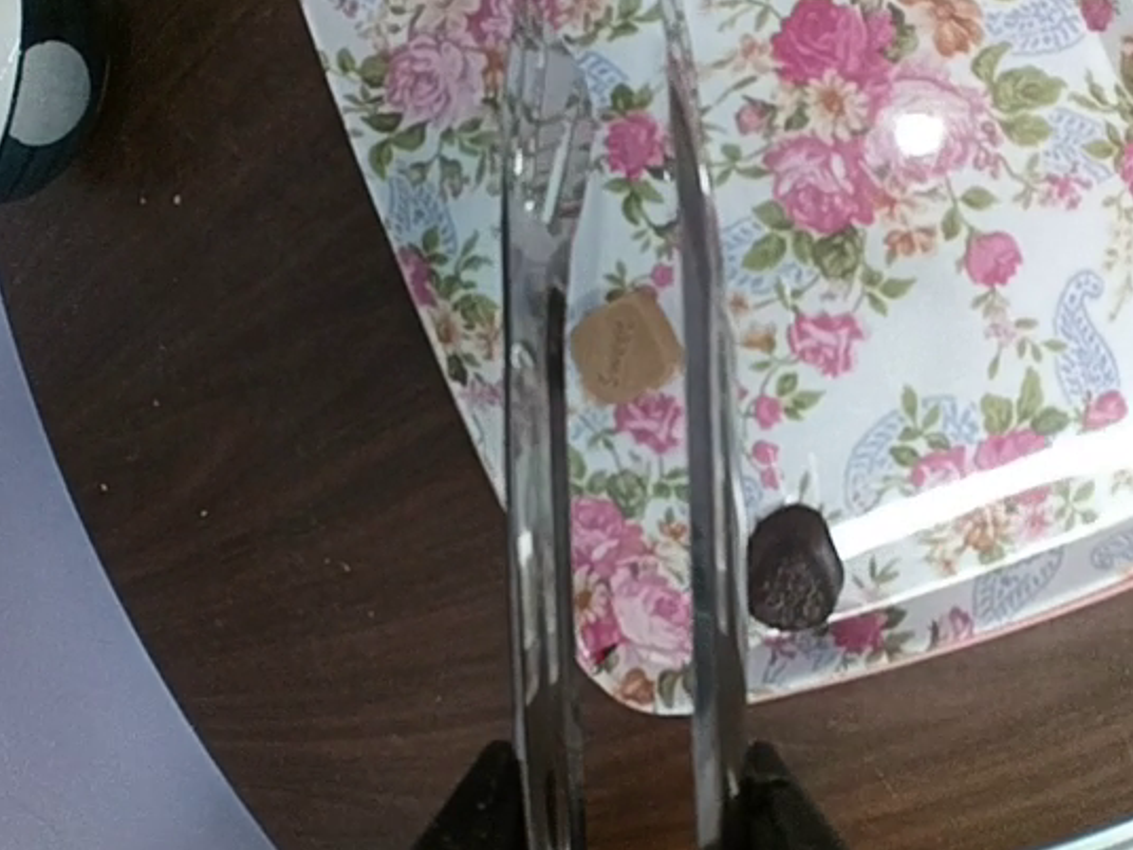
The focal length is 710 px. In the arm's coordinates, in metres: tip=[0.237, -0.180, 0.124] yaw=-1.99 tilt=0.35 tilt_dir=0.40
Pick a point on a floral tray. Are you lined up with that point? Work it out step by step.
Floral tray: at (1028, 259)
Going straight down, the gripper lands at: (733, 520)
Error right in the picture ≈ 0.077 m
Error up in the picture ≈ 0.077 m
Picture right, in the arm's axes = (cos(yaw), sin(yaw)) = (cos(-1.99), sin(-1.99)) = (-0.407, -0.913)
Picture up, in the arm's axes = (-sin(yaw), cos(yaw)) = (0.913, -0.407)
Move = error right × picture right + error up × picture up = 0.077 × (-0.407, -0.913) + 0.077 × (0.913, -0.407) = (0.039, -0.102) m
New position = tip + move = (0.237, -0.180) + (0.039, -0.102) = (0.276, -0.282) m
Length of the move = √(0.039² + (-0.102)²) = 0.109 m
Lined up (within 0.02 m)? 0.109 ≥ 0.02, so no
